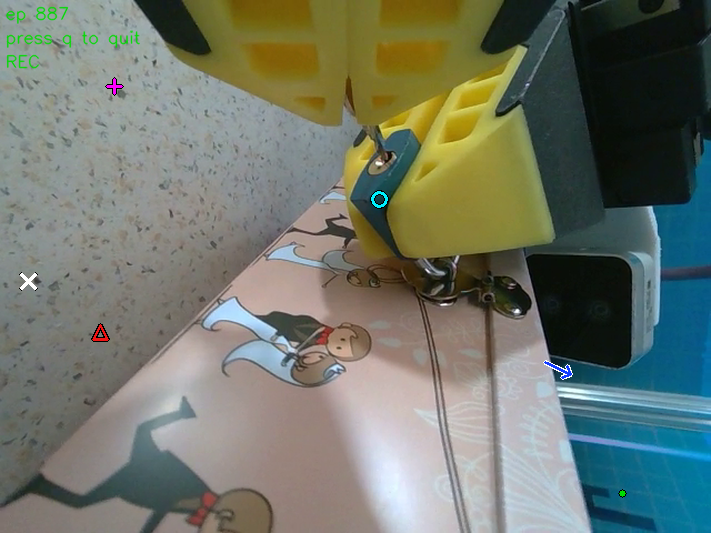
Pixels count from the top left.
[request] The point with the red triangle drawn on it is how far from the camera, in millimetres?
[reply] 152
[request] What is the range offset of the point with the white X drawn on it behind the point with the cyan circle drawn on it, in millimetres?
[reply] 22
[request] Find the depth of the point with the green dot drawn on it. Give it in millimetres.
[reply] 593
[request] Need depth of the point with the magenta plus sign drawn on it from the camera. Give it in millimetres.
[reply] 155
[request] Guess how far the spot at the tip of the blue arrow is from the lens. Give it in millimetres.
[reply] 770
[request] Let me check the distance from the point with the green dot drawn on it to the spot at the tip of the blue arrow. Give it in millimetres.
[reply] 213
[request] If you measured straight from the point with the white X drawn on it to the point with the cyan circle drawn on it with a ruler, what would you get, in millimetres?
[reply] 109
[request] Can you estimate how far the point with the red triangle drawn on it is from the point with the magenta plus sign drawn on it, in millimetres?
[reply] 89
